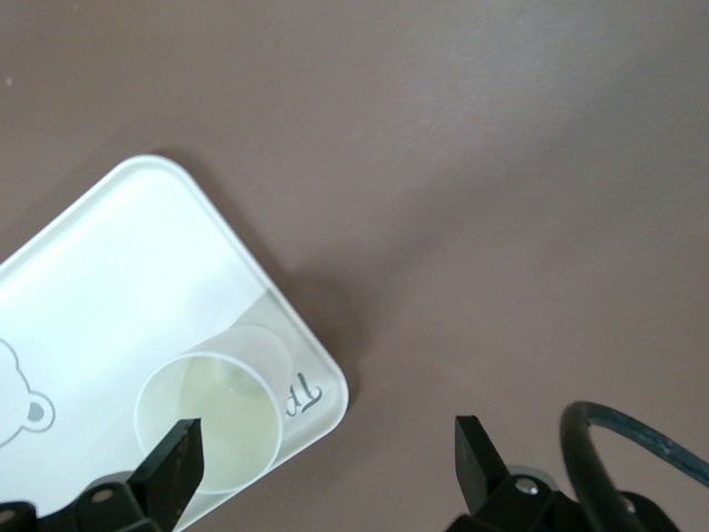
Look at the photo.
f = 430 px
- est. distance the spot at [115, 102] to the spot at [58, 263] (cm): 11
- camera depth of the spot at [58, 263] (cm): 29
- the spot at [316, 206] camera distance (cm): 28
